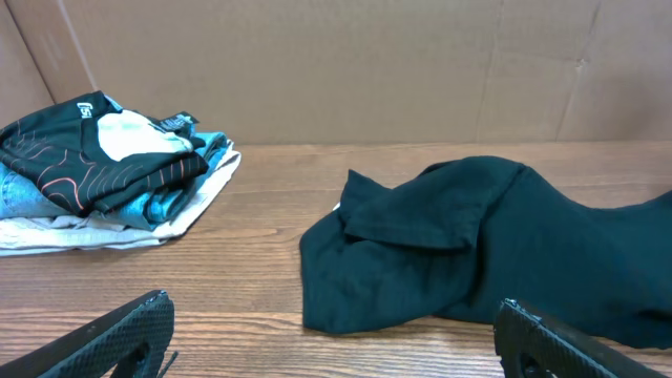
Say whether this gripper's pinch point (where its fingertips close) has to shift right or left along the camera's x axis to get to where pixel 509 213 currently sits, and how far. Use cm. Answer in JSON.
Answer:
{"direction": "right", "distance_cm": 12.5}

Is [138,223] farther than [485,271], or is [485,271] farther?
[138,223]

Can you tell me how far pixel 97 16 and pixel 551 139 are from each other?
78.1 centimetres

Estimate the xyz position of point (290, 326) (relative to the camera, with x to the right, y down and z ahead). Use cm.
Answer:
(-4.0, 11.4, 28.6)

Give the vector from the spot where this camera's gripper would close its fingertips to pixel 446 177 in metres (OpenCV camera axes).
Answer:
(0.087, -0.043, 0.172)

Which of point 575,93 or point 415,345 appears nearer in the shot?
point 415,345

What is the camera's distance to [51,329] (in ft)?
0.944

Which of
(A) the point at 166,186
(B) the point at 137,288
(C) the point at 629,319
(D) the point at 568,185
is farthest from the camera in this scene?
(D) the point at 568,185

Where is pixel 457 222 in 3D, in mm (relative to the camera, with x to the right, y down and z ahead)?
(90, 24, 254)

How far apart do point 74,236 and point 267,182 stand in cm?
23.6

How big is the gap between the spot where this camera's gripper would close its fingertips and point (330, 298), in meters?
0.208

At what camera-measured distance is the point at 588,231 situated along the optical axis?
9.40 inches

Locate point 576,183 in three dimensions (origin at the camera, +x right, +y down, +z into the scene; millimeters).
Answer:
(338, -10, 477)

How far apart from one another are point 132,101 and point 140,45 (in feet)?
0.331

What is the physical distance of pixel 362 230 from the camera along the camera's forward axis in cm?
33.1

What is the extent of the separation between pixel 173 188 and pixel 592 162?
608mm

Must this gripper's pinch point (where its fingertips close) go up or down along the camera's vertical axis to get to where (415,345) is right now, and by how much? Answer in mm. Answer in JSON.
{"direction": "down", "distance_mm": 89}

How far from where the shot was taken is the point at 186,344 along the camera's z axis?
27.2 centimetres

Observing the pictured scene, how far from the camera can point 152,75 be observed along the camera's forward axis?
56.9cm

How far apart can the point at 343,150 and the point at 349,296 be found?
0.340 m

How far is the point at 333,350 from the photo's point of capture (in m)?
0.266

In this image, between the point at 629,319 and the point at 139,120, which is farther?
the point at 139,120

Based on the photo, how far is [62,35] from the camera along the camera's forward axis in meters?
0.545

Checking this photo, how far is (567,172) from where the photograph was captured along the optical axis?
505 millimetres

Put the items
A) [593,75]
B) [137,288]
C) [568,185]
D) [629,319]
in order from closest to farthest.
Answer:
[629,319] → [137,288] → [568,185] → [593,75]

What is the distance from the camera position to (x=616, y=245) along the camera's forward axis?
0.240 m

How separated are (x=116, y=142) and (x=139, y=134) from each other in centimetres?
2.5
